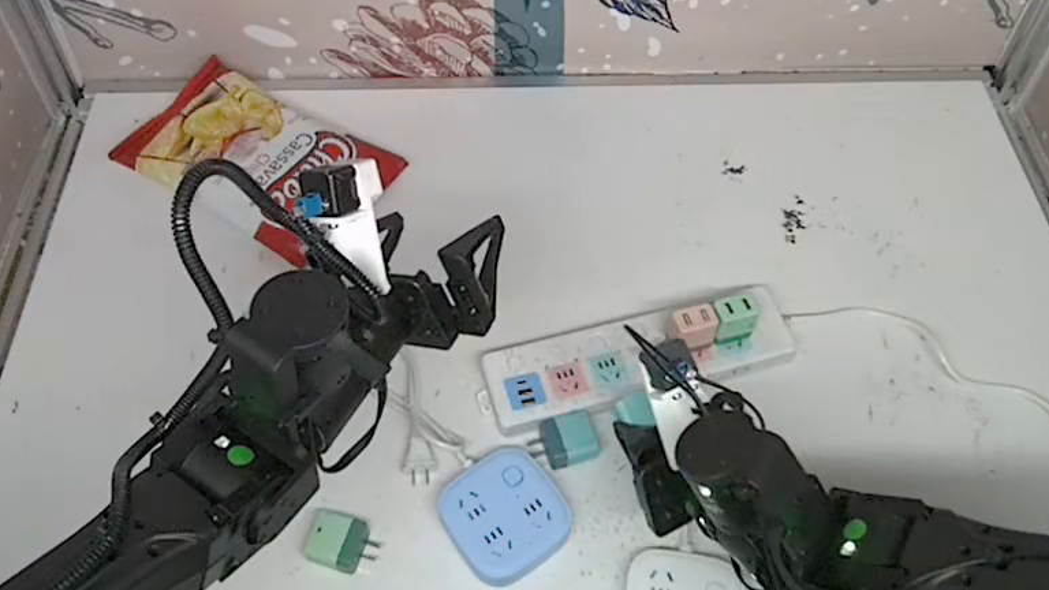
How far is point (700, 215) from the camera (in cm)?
112.7
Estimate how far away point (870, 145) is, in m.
1.177
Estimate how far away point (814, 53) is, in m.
1.261
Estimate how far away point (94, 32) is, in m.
1.219
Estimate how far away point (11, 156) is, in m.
1.190
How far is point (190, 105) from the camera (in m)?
1.160
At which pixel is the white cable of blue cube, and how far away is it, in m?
(411, 413), 0.948 m
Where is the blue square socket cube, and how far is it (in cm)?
(507, 515), 86.3 cm
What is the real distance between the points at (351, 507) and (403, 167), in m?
0.394
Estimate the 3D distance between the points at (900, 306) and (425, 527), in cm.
54.2
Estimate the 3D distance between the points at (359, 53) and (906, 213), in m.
0.676
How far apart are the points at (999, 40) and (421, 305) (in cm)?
91.8
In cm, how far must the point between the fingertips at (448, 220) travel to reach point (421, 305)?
10.9
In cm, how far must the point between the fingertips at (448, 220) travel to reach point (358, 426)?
17.7
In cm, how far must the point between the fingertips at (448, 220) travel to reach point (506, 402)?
24.8
